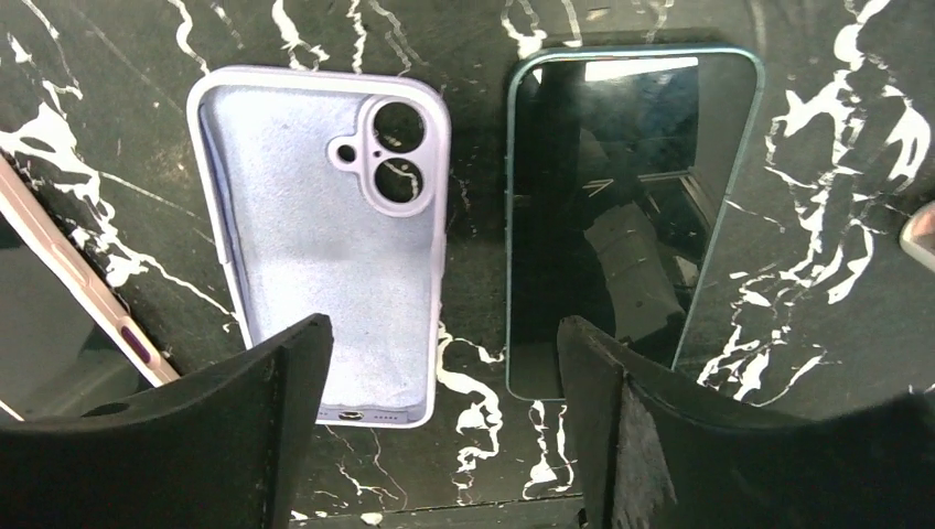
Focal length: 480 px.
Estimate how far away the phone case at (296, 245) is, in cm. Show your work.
Actual span ~ 7.8 cm
Edges: (216, 242), (443, 253)
Apparent span = sqrt((443 - 216)**2 + (253 - 242)**2) = 227 px
Distance = focal length * actual span / apparent span = 480 * 7.8 / 227 = 16.5 cm
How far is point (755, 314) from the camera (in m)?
0.196
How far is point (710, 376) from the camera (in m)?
0.217
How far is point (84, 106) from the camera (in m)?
0.145
